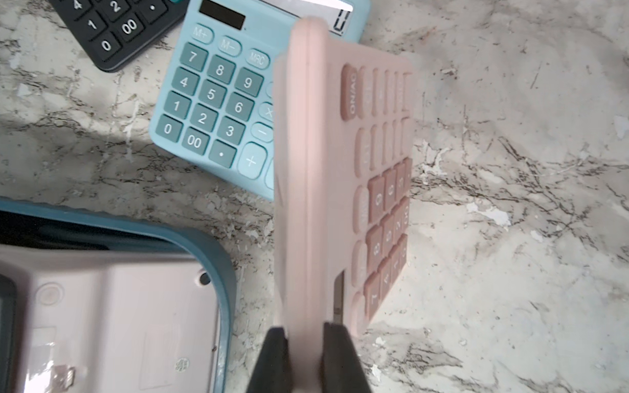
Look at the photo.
Find the distance between point 116,24 and the camera. (in inches)
=> 9.0 inches
What is the depth value of point 371,349? (in inches)
=> 10.4 inches
What's the camera depth reading for point 533,247? (in inches)
=> 10.2 inches
